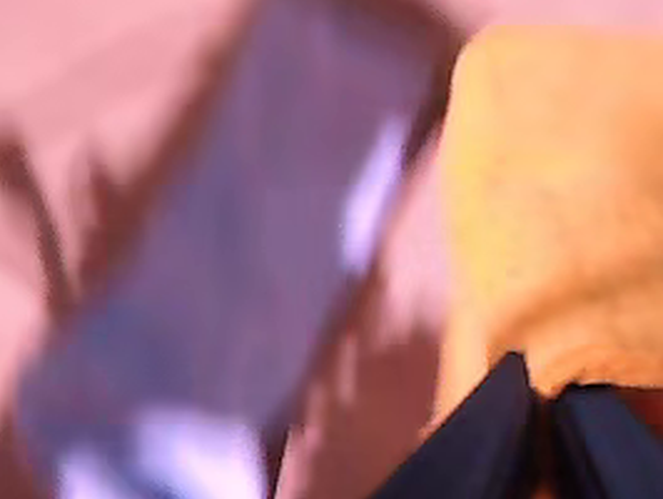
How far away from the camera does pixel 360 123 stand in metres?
0.299

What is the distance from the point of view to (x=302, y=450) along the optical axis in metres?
0.309

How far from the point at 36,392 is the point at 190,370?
62 millimetres

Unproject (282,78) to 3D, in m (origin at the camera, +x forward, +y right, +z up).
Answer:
(0.319, -0.014, 0.048)

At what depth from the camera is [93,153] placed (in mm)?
365

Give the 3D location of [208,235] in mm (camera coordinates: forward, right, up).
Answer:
(330, -34, 4)

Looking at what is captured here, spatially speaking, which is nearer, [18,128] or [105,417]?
[105,417]

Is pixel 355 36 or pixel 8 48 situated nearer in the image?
pixel 355 36

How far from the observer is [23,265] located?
0.376 meters

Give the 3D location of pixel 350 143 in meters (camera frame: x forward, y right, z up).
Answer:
(0.301, 0.005, 0.028)

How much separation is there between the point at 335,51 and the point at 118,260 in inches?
3.81

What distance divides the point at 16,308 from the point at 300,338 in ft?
0.363

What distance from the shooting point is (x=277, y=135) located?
1.043 ft

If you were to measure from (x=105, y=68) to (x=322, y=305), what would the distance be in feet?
0.379

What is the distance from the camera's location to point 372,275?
0.992 ft

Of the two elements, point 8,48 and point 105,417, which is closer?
point 105,417

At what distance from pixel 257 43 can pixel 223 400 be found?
0.100 m

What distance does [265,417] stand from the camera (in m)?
0.311

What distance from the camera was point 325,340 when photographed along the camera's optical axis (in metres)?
0.309

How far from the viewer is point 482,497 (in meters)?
0.096
